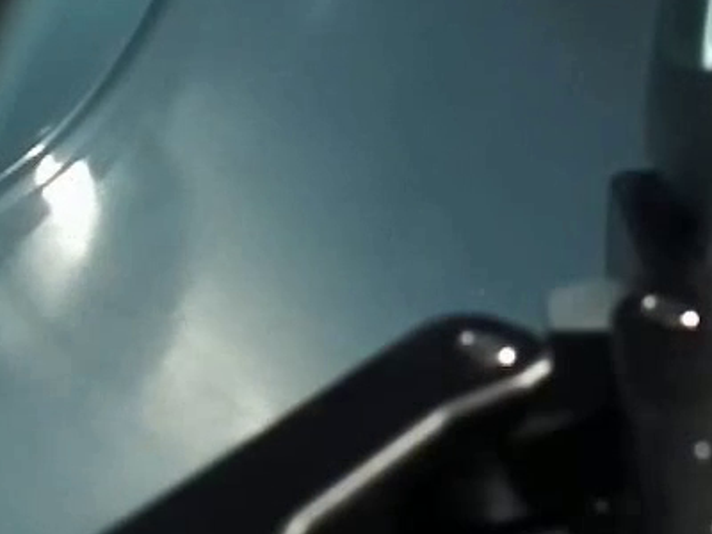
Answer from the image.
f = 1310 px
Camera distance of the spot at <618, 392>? 11.2 cm
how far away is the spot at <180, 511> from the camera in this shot 10.3 cm
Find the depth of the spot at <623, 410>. 10.7 cm
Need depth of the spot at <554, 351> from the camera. 12.9 cm
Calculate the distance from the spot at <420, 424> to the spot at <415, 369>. 0.9 cm
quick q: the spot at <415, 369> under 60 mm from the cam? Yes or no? no
